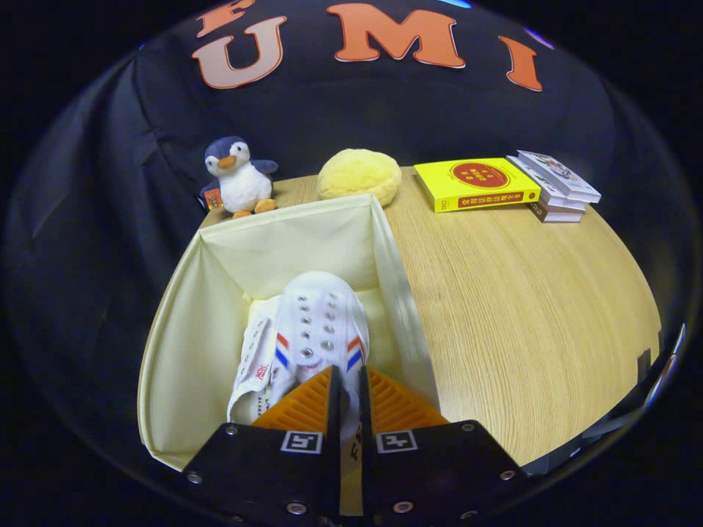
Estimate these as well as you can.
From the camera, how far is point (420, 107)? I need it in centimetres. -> About 51.5 centimetres.
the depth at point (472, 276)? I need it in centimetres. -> The depth is 33.6 centimetres.
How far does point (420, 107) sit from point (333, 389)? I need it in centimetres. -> They're about 73.4 centimetres apart.
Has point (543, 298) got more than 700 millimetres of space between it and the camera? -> no
